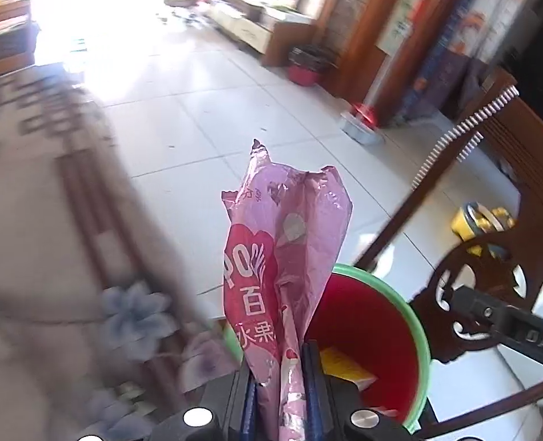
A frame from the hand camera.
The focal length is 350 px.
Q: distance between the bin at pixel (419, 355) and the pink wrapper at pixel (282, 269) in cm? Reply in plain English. The real-world distance between the bin at pixel (419, 355) and the pink wrapper at pixel (282, 269) is approximately 35 centimetres.
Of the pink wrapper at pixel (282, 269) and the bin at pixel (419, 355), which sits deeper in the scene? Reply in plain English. Of the pink wrapper at pixel (282, 269) and the bin at pixel (419, 355), the one with the larger depth is the bin.
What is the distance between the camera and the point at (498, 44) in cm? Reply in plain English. The camera depth at the point at (498, 44) is 220 centimetres.
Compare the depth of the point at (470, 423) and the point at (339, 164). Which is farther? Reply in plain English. For the point at (470, 423) versus the point at (339, 164), the deeper object is the point at (339, 164).
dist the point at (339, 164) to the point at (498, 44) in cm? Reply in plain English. As the crow flies, the point at (339, 164) to the point at (498, 44) is 199 centimetres.
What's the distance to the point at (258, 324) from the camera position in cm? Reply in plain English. Seen from the camera, the point at (258, 324) lies at a depth of 10 centimetres.
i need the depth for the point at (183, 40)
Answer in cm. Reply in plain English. The point at (183, 40) has a depth from the camera of 242 centimetres.
